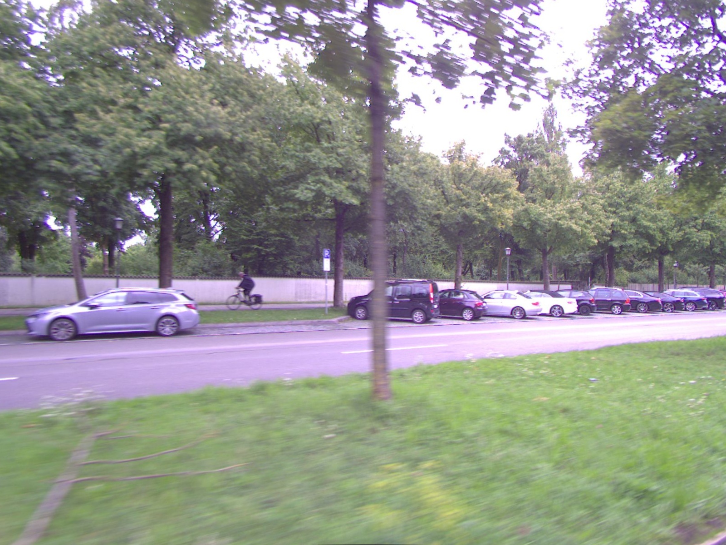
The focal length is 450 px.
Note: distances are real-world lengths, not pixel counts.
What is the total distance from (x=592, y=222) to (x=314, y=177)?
21.0 meters

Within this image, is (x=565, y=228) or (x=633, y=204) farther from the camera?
(x=633, y=204)

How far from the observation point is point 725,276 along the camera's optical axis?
73641mm

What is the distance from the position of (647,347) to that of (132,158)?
14.7 metres

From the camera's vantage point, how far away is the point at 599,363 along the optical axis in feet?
22.0

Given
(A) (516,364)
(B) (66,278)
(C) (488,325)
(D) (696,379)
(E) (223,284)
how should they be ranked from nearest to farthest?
(D) (696,379) → (A) (516,364) → (C) (488,325) → (B) (66,278) → (E) (223,284)

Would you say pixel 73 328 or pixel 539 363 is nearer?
pixel 539 363

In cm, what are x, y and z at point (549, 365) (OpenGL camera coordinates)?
(284, -137, -675)

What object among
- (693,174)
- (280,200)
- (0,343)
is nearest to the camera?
(693,174)

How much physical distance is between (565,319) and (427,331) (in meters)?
8.90

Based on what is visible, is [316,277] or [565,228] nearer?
[565,228]

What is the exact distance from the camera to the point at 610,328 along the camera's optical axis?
50.0ft

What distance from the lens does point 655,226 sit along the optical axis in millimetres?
32942

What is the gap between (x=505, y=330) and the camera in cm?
1430

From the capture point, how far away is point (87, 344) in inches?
441

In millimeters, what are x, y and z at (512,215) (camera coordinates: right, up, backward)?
(9773, 3580, -29058)

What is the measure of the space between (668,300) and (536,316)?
600 inches

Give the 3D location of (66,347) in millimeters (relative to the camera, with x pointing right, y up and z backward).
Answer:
(-6917, -1694, -10575)

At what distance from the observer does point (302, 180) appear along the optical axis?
1784 centimetres

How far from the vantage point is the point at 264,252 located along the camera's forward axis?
105 ft

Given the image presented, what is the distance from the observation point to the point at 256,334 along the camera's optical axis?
13620 mm

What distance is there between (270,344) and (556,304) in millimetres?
18634

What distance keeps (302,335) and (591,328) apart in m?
9.82
